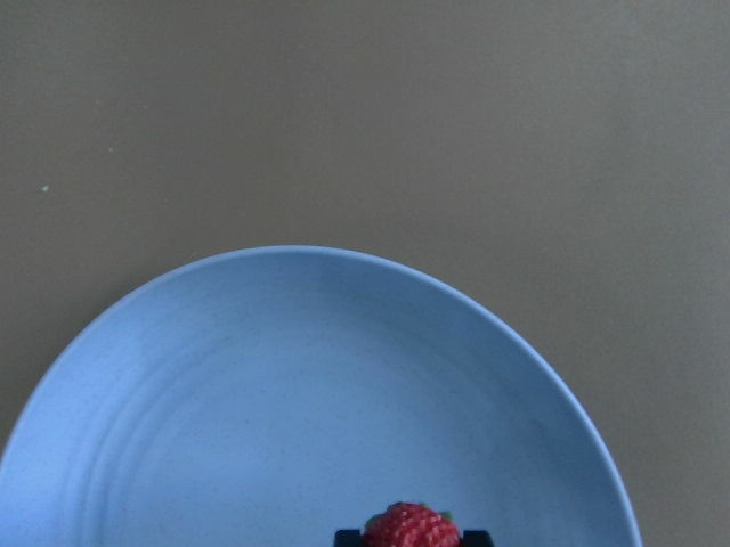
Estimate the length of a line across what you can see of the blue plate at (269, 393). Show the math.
Physical size ~ 20.4 cm
Edge pixels: (32, 396), (573, 396)
Size in the image = 573 - 32 = 541 px
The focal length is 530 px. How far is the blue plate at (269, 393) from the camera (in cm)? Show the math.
Distance from the camera = focal length * physical size / size in the image = 530 * 20.4 / 541 = 20.0 cm
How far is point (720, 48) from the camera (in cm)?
20.3
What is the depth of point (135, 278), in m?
0.226
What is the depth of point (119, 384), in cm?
20.8
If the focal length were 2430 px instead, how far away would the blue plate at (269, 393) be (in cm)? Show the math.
Distance from the camera = focal length * physical size / size in the image = 2430 * 20.4 / 541 = 91.6 cm
